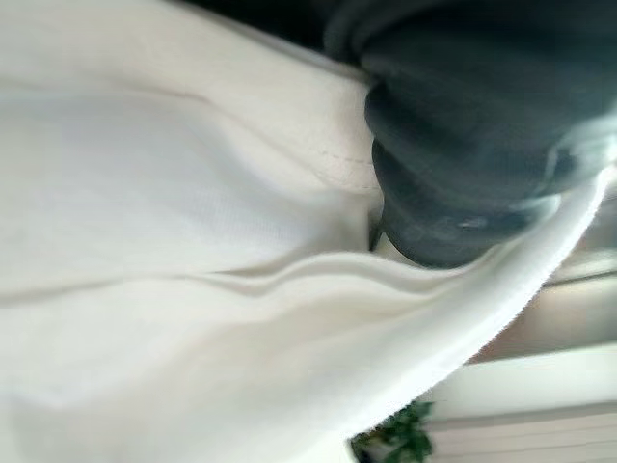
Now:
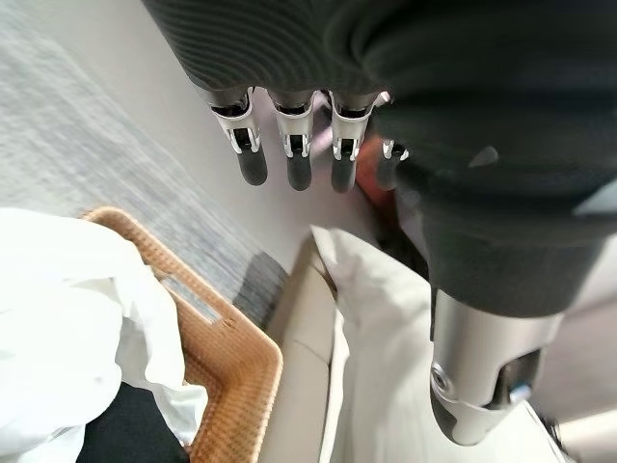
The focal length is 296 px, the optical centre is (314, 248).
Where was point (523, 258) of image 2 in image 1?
on the gripper
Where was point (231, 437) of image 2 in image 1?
out of view
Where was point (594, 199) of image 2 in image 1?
moved
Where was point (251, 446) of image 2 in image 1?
out of view
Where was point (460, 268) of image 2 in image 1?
on the gripper
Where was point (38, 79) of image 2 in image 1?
out of view
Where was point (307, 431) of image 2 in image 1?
out of view
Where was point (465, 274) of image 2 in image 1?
on the gripper
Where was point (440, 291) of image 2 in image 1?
on the gripper
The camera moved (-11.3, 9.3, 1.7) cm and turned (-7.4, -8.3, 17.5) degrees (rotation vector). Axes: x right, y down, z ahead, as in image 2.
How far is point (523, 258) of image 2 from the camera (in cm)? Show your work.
Match in image 1: it moves with the camera, so can't triangulate
Depth by eye: about 6.0 cm
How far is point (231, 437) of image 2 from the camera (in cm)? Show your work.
Match in image 1: out of view, so can't triangulate
Depth by eye: about 32.9 cm
